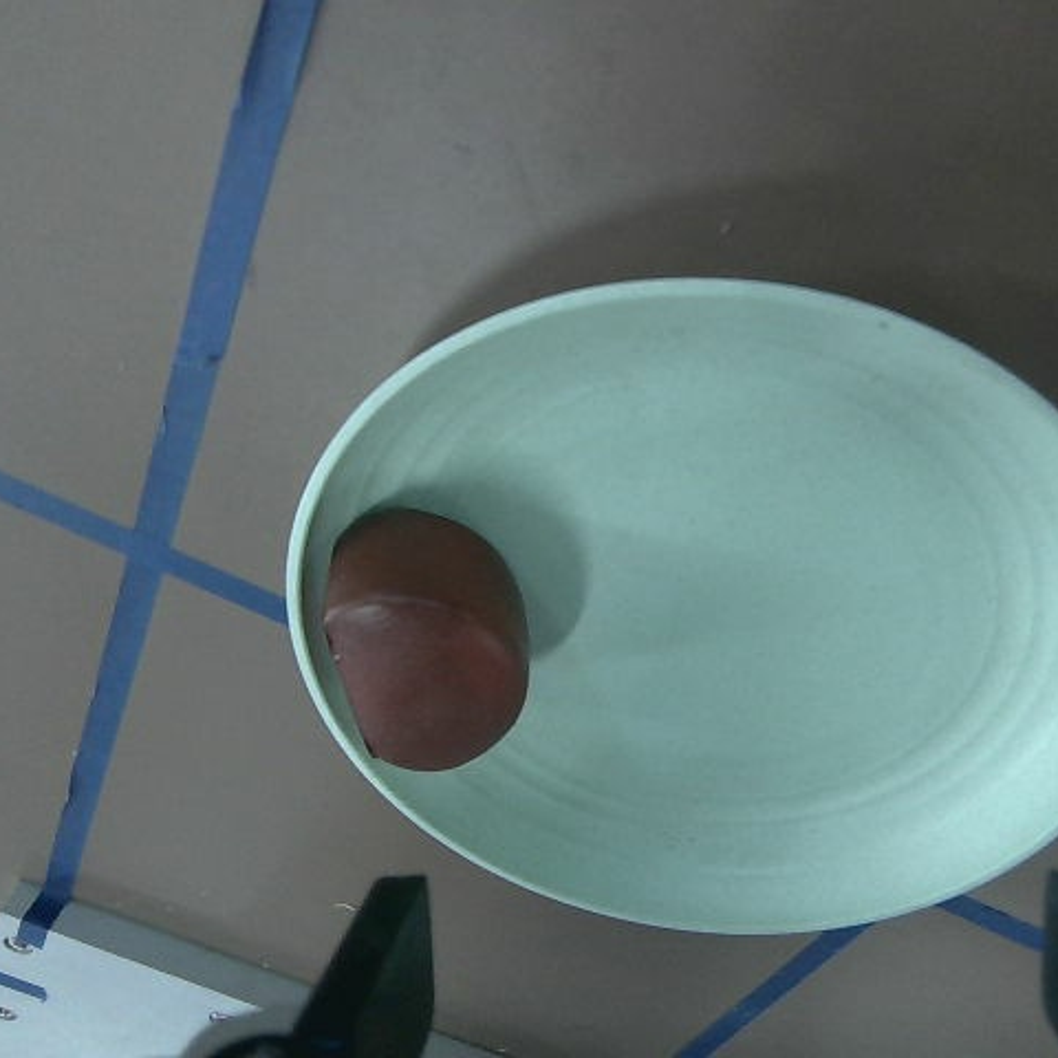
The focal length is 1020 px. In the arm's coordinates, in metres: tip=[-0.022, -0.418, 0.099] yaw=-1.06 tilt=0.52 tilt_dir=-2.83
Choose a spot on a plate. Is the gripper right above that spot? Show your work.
Plate: at (838, 583)
Spot straight below the gripper: (749, 534)
Gap right in the picture ≈ 0.023 m
Gap up in the picture ≈ -0.013 m
Picture right, in the arm's axes = (cos(yaw), sin(yaw)) = (cos(-1.06), sin(-1.06)) = (0.489, -0.872)
Picture up, in the arm's axes = (-sin(yaw), cos(yaw)) = (0.872, 0.489)
Move = gap right × picture right + gap up × picture up = 0.023 × (0.489, -0.872) + (-0.013) × (0.872, 0.489) = (0.000, -0.026) m
Goal = tip + move = (-0.022, -0.418) + (0.000, -0.026) = (-0.022, -0.444) m
Length of the move = √(0.000² + (-0.026)²) = 0.026 m
Lined up (within 0.02 m)? 0.026 ≥ 0.02, so no
